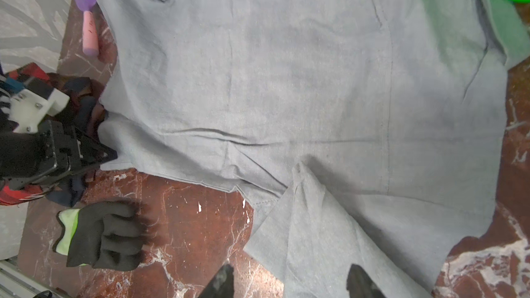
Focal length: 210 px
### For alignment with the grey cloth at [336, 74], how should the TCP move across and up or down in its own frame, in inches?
2.3 inches to the right, then 2.3 inches up

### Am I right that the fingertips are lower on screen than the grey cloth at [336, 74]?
Yes

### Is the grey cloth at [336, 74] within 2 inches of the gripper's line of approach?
No

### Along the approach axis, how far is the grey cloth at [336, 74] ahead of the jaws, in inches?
7.4 inches

